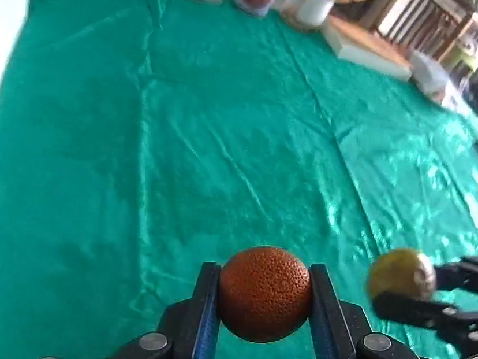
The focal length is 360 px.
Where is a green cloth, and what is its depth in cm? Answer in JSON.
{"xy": [163, 124], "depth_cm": 33.9}
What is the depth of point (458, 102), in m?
0.73
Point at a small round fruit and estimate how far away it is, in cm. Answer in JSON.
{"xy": [265, 294], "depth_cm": 10.4}
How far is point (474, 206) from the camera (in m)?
0.52
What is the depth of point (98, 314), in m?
0.21
